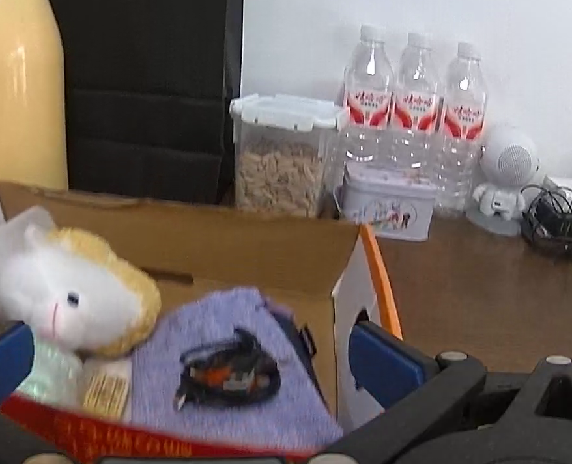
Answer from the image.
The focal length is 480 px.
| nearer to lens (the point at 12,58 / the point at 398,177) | the point at 12,58 |
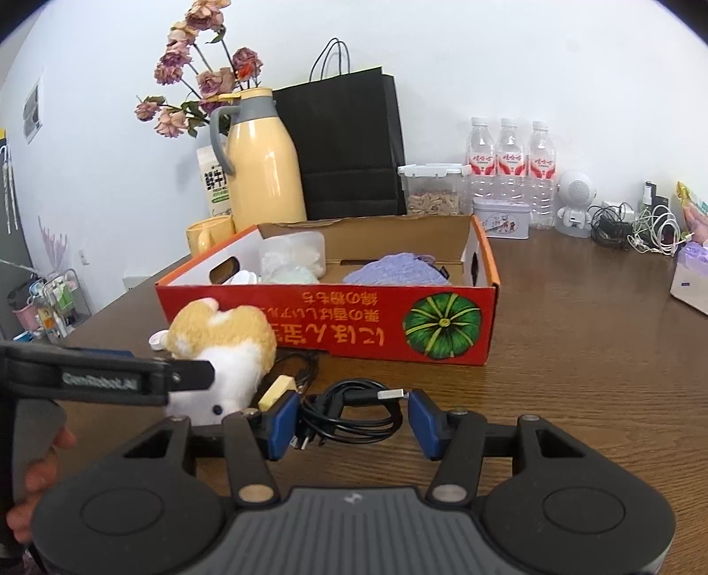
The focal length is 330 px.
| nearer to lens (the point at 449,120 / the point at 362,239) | the point at 362,239 |
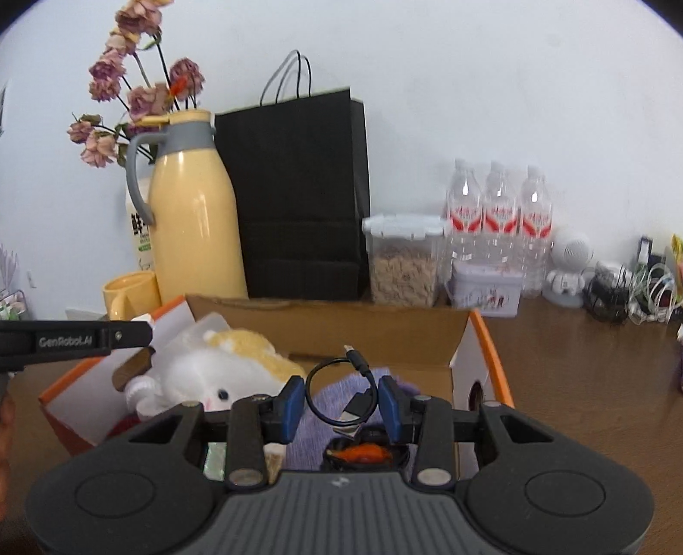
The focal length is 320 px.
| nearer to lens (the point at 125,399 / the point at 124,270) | the point at 125,399 |
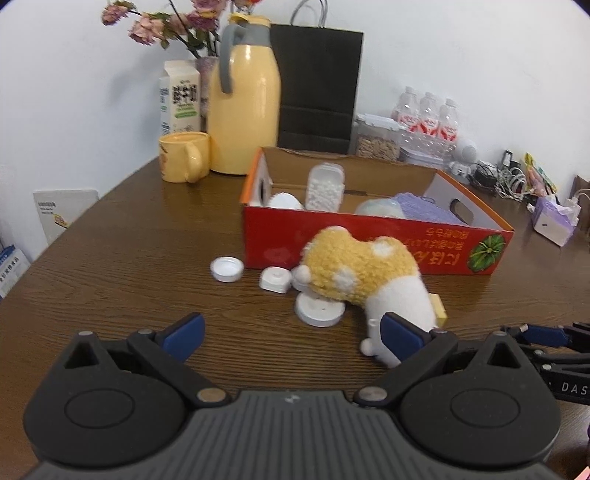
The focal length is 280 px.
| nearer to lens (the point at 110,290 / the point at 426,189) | the point at 110,290 |
